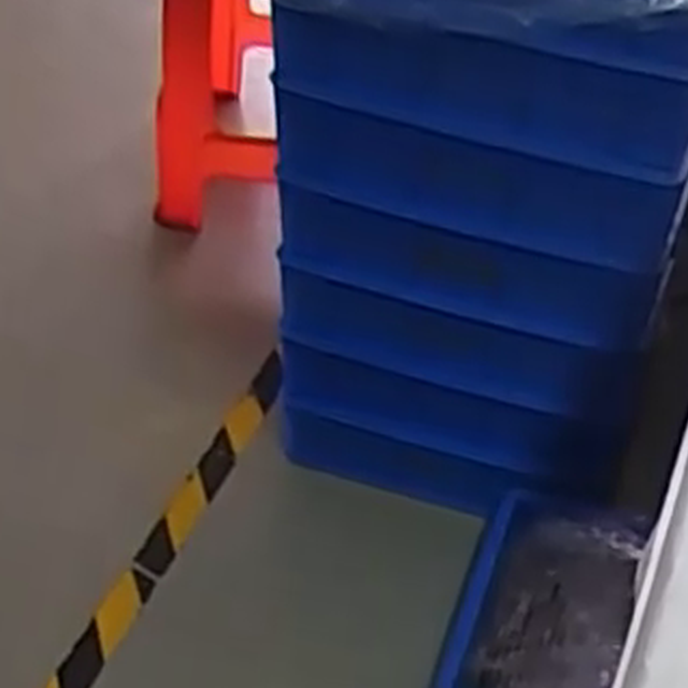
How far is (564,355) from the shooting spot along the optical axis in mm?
1254

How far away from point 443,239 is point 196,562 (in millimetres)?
474

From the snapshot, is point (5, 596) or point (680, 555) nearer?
point (680, 555)

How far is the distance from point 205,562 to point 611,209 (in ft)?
2.000

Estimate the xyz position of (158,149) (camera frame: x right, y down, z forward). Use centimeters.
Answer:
(-26.8, -28.4, 193.1)

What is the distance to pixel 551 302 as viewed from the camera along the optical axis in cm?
121.7

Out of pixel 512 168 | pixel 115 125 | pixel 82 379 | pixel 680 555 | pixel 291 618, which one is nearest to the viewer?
pixel 680 555

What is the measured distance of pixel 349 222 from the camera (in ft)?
4.144

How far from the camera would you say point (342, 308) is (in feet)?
4.404

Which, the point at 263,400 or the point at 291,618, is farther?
the point at 263,400

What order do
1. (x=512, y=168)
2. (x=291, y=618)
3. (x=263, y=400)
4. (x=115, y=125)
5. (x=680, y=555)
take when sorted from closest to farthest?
1. (x=680, y=555)
2. (x=512, y=168)
3. (x=291, y=618)
4. (x=263, y=400)
5. (x=115, y=125)

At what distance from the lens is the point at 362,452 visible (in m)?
1.471

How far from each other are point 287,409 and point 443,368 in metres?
0.245

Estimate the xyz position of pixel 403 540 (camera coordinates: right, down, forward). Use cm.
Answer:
(6.8, 22.8, 141.3)

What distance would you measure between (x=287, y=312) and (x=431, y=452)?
22.7cm

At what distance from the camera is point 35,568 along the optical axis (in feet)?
5.272

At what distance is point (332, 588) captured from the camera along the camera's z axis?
53.01 inches

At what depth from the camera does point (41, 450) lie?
1.766 meters

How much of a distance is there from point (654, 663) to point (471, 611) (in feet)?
2.648

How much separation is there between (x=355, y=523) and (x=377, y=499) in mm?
49

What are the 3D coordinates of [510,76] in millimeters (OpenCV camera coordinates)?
(149, -235, 1101)

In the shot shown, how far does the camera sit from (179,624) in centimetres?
132.8
